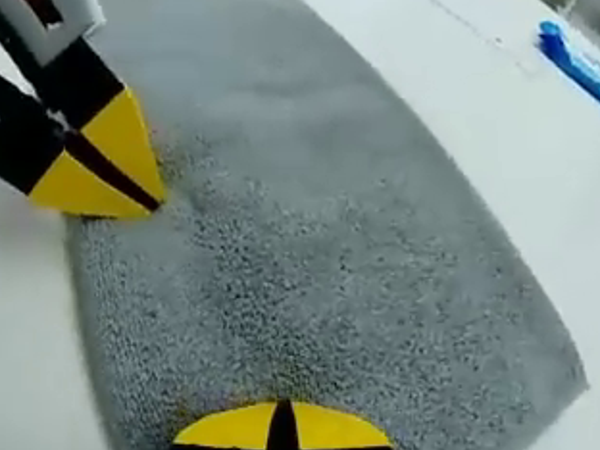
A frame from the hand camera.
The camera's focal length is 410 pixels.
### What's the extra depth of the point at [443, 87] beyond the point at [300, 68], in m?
0.050 m more distance.

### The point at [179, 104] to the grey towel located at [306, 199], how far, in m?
About 0.077 m.

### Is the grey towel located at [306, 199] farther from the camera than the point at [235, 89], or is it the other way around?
The point at [235, 89], by depth.

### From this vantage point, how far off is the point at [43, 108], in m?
Its depth is about 0.107 m.

